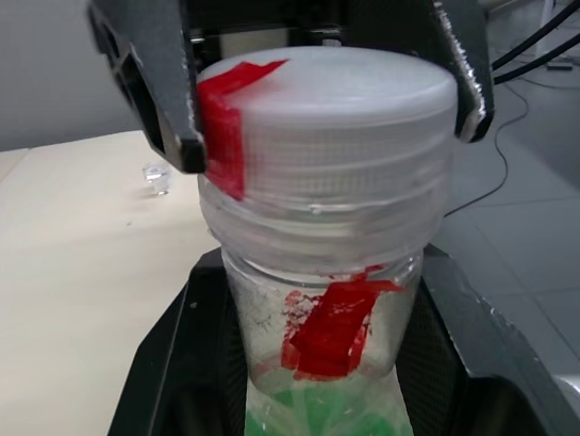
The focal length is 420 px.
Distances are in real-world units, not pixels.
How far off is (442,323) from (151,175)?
0.42m

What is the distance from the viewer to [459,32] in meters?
0.06

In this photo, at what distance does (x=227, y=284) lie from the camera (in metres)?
0.07

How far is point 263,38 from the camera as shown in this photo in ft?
0.33

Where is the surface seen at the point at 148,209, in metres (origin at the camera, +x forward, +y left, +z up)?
(0.418, 0.141, 0.009)

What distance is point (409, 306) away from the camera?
0.222 ft

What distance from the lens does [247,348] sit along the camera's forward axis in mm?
70

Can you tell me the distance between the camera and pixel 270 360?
0.07 m

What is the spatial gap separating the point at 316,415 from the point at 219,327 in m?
0.03

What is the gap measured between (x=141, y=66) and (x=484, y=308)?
0.06 meters

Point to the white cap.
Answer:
(327, 115)

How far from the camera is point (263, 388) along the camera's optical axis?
74mm

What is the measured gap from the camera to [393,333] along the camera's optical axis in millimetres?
67

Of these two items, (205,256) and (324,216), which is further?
(205,256)

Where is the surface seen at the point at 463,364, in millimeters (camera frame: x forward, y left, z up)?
(57, -23, -19)
